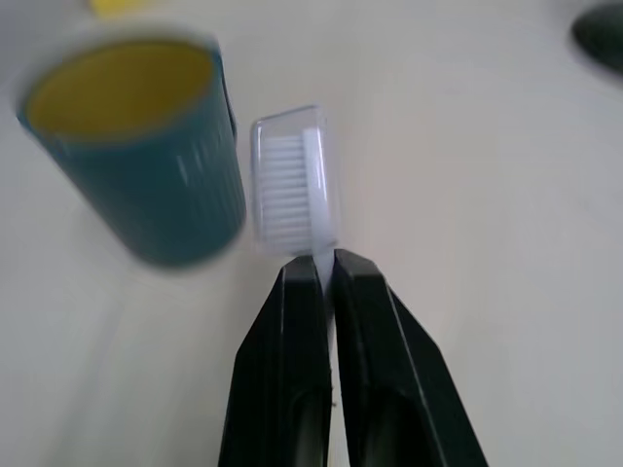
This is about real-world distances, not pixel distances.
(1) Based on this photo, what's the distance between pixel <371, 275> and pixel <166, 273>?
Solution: distance from pixel <371, 275> to pixel <166, 273> is roughly 15.9 centimeters
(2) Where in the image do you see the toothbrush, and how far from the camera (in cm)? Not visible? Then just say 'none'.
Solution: <293, 186>, 10.1 centimeters
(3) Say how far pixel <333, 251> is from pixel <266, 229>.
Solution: distance from pixel <333, 251> to pixel <266, 229> is roughly 1.8 centimeters
